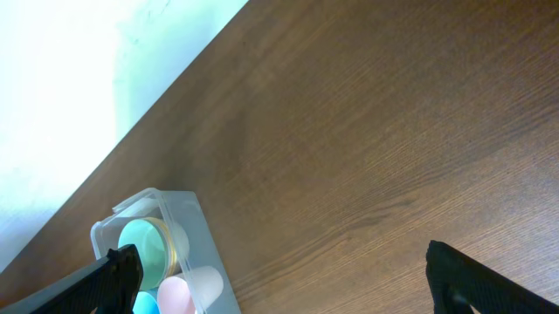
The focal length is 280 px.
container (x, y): column 196, row 235
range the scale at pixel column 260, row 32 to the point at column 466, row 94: not visible
